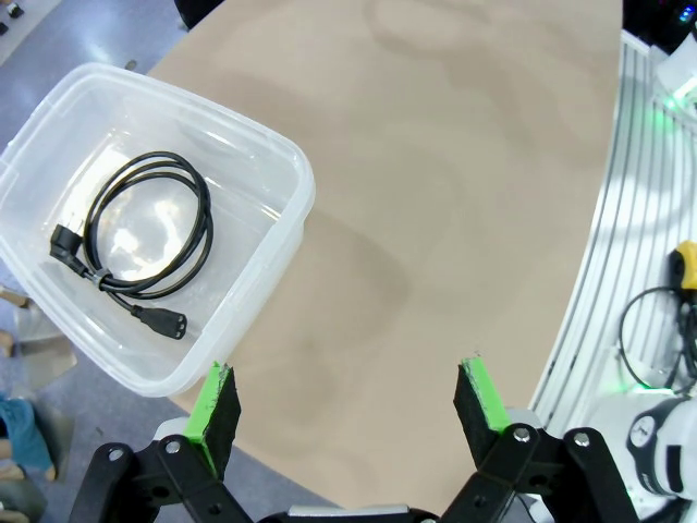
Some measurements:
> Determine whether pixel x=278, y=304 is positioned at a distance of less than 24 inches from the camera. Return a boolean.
True
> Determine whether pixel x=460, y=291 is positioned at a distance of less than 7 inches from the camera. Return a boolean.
False
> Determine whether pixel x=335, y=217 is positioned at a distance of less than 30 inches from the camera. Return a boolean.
True
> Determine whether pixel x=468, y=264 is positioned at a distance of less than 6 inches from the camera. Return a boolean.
False
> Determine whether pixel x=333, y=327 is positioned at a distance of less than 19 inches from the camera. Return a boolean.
True
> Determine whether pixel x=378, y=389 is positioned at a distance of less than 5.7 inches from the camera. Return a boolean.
False
